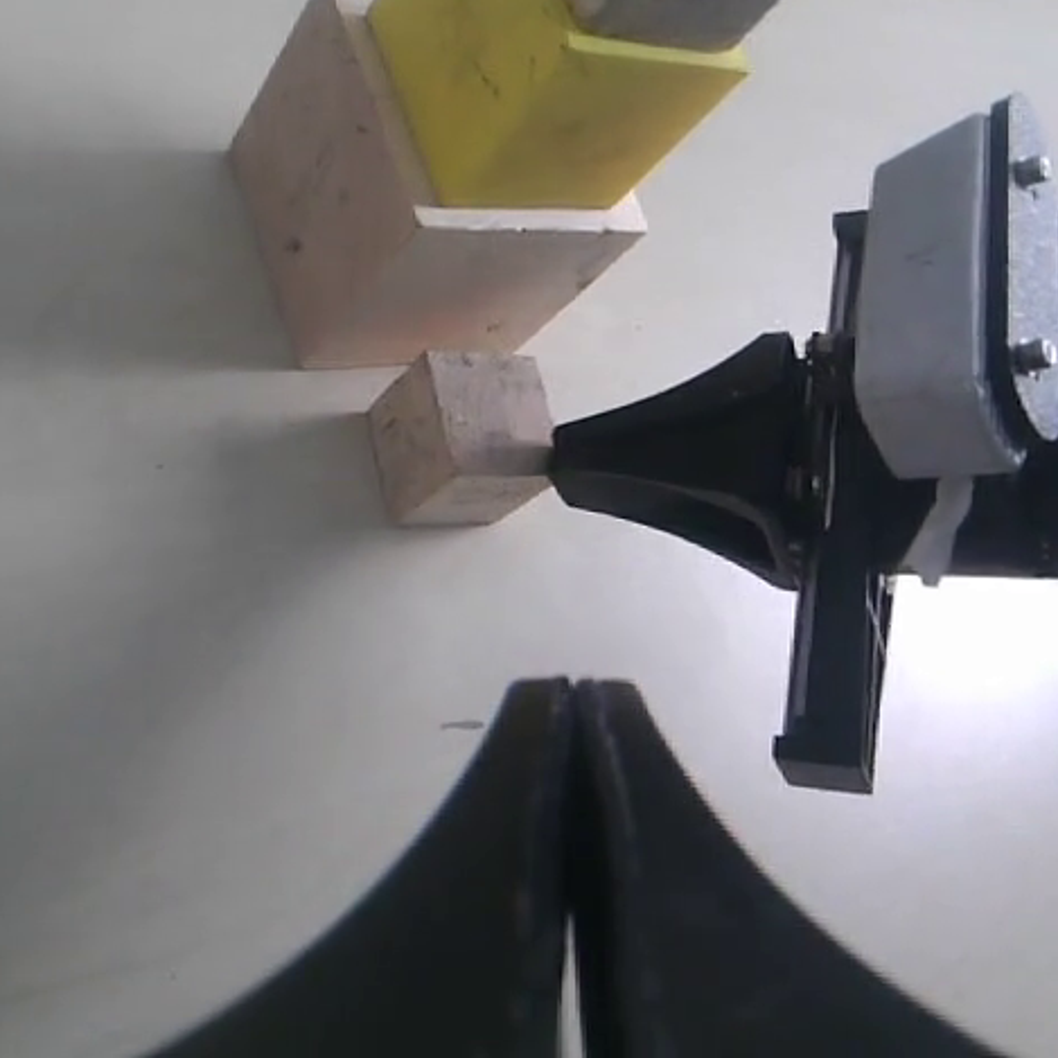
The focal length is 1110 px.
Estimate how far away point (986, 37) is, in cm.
73.4
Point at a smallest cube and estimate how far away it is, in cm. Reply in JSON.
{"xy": [463, 427], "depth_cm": 30.7}
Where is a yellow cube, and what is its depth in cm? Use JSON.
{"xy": [533, 111], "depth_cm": 25.3}
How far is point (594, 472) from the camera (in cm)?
29.0
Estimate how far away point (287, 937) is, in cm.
26.7
